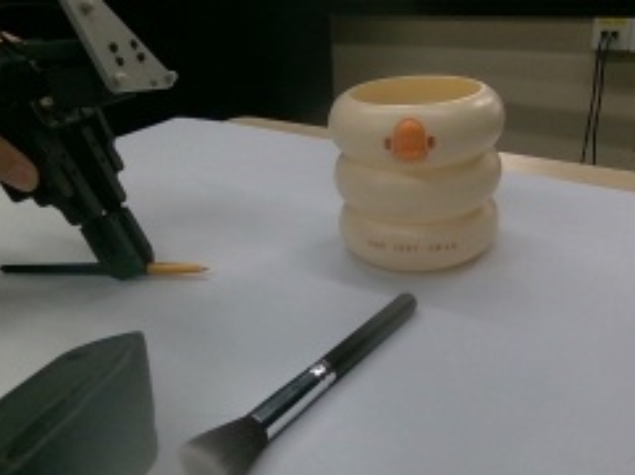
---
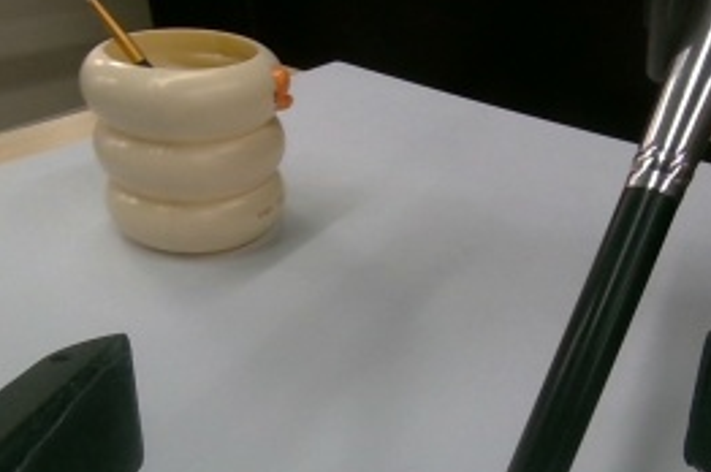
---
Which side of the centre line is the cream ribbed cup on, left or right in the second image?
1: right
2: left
2: left
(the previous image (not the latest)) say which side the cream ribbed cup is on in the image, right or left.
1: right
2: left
1: right
